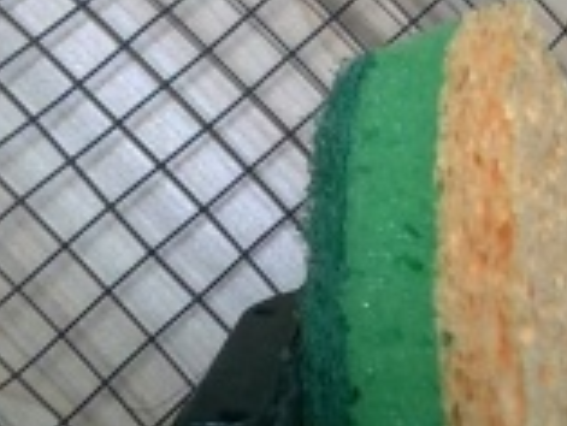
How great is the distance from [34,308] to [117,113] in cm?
4.5

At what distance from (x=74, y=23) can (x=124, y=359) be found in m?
0.075

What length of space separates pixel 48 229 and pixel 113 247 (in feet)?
0.044

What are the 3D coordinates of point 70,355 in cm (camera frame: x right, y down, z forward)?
(-4.2, 2.9, 16.6)

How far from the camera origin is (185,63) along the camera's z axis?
0.183 m

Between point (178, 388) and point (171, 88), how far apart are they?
65 millimetres

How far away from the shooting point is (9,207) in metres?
0.174

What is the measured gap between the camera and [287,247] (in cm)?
17.1

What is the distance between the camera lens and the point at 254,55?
18.4 cm

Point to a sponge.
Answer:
[489,373]

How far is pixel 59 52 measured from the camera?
0.185m

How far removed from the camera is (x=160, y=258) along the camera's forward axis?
171 millimetres

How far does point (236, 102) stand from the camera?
0.180 meters

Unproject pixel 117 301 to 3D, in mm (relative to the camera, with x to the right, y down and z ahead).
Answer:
(-33, 19, 168)

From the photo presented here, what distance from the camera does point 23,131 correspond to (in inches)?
7.09
